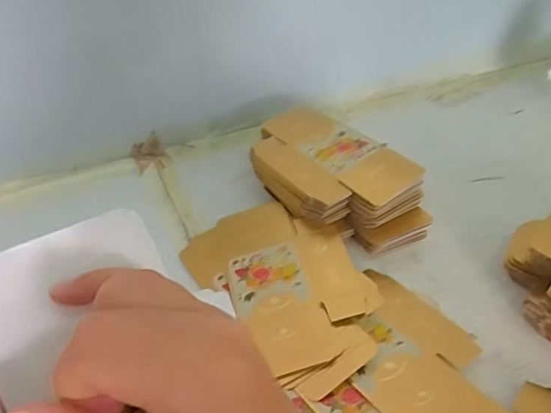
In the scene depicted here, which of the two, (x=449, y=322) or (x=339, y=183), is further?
(x=339, y=183)

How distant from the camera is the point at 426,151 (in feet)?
2.09

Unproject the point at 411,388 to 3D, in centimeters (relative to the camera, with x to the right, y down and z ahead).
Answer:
(9.9, 13.4, 38.5)

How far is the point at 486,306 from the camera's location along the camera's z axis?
0.45m

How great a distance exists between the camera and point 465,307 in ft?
1.49

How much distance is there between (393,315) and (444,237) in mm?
121

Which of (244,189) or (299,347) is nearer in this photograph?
(299,347)

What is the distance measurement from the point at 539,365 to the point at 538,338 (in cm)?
2.9

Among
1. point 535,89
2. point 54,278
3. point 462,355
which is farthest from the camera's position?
point 535,89

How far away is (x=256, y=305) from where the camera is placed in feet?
1.47

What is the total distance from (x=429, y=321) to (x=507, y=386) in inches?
3.05

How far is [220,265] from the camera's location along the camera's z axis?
49.7cm

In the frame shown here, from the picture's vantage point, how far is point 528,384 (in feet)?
1.26

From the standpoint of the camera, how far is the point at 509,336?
0.42 m

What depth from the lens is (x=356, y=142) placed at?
1.811ft

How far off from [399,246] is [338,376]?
15.6 cm

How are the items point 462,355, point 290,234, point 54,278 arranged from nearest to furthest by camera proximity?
point 54,278 → point 462,355 → point 290,234

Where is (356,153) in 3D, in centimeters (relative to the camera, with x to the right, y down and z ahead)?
(8.3, -5.4, 54.0)

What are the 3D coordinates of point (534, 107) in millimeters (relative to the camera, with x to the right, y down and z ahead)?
(367, -140, 735)

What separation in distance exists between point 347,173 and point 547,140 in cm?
30.4

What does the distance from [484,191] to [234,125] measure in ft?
1.04

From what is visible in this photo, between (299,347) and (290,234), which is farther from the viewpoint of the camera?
(290,234)

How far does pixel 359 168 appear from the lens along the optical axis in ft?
1.72
